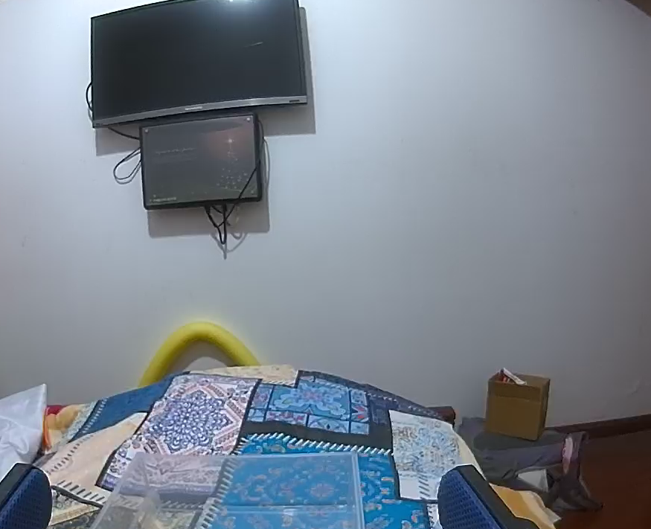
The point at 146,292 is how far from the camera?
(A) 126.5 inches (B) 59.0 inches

B

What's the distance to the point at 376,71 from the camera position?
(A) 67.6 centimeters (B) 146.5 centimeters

B

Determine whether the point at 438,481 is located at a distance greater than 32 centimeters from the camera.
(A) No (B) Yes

B

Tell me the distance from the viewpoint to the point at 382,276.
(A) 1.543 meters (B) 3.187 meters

A

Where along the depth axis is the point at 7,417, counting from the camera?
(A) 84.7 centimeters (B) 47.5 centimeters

A

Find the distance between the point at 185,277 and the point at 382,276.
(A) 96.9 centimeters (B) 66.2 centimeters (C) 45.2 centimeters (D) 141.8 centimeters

B

